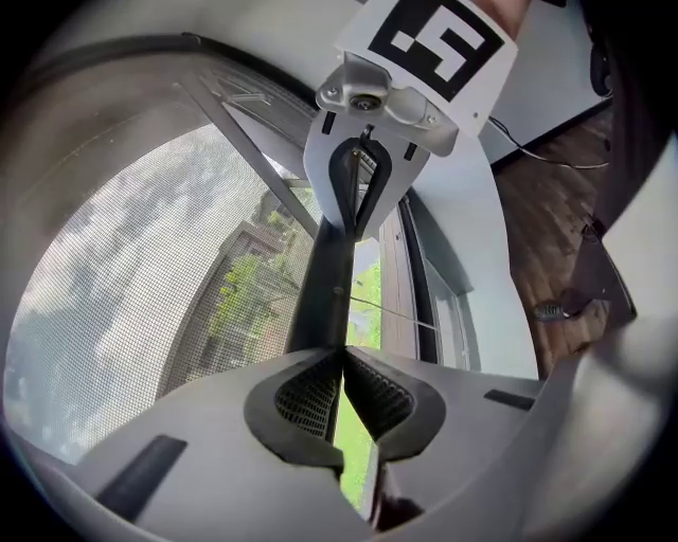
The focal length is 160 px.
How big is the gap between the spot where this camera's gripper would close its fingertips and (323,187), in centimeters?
12.1

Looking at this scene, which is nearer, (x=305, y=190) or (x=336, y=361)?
(x=336, y=361)

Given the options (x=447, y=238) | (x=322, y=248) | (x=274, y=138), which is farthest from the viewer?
(x=447, y=238)

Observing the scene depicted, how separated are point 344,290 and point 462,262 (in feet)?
2.692

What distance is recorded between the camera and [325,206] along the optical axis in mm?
131

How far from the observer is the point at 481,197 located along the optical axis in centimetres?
40.4

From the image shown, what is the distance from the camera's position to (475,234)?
0.531m

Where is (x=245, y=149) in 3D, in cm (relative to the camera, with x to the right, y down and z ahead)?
(-25.6, -33.0, 34.2)

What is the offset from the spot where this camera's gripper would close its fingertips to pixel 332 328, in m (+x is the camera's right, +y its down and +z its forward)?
(-0.013, -0.009, 0.006)

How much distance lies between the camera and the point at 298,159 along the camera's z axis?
1.301ft

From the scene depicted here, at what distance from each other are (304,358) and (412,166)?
154 millimetres

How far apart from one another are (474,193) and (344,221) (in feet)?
1.814

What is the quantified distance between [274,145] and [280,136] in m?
0.033

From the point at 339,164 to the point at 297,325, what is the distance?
0.420 feet

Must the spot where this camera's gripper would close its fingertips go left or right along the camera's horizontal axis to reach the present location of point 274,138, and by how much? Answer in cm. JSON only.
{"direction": "left", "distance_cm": 18.1}

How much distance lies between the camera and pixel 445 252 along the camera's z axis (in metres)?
0.650

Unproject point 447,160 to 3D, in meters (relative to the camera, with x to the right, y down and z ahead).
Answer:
(0.309, -0.310, 0.350)

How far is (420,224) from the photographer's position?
0.557 m

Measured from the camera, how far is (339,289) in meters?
0.126

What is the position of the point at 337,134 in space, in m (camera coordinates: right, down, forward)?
(-0.001, -0.094, 0.092)

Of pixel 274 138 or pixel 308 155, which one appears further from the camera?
pixel 274 138

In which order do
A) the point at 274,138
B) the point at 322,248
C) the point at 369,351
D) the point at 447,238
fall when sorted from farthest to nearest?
the point at 447,238 > the point at 274,138 > the point at 322,248 > the point at 369,351

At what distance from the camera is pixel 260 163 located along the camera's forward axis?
0.382 metres

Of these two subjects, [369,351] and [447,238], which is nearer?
[369,351]

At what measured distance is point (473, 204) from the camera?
1.433ft
